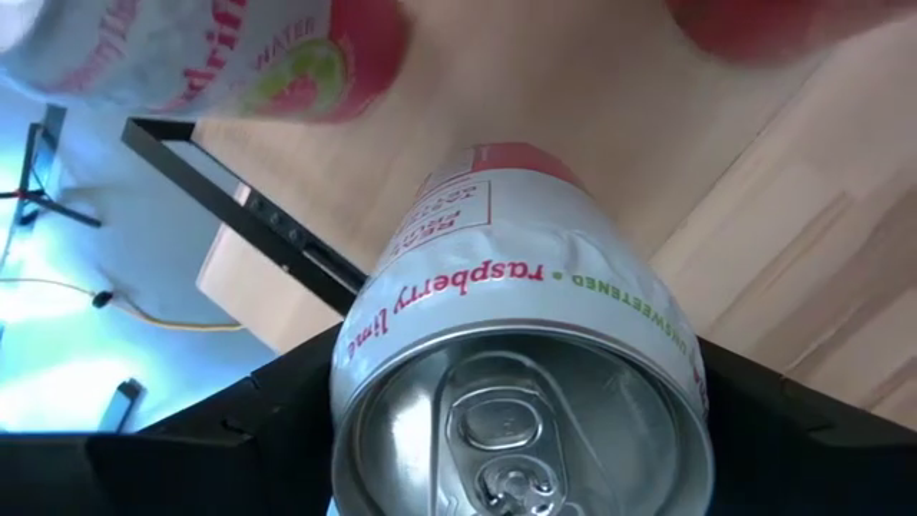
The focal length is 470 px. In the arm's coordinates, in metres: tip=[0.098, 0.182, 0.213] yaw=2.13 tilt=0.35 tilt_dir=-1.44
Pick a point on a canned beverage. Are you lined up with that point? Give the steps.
Canned beverage: pixel (520, 392)
Spot straight below the gripper: (504, 343)
Gap right in the picture ≈ 0.011 m
Gap up in the picture ≈ 0.007 m (measured parallel to the ground, though from here the point appears below the landing spot)
Picture right, in the arm's axes = (cos(yaw), sin(yaw)) = (cos(2.13), sin(2.13)) = (-0.531, 0.848)
Picture up, in the arm's axes = (-sin(yaw), cos(yaw)) = (-0.848, -0.531)
Move = gap right × picture right + gap up × picture up = 0.011 × (-0.531, 0.848) + 0.007 × (-0.848, -0.531) = (-0.012, 0.006) m
Target = tip + move = (0.098, 0.182) + (-0.012, 0.006) = (0.086, 0.188) m
Distance to move = √((-0.012)² + 0.006²) = 0.013 m
Lined up (within 0.02 m)? 0.013 < 0.02, so yes
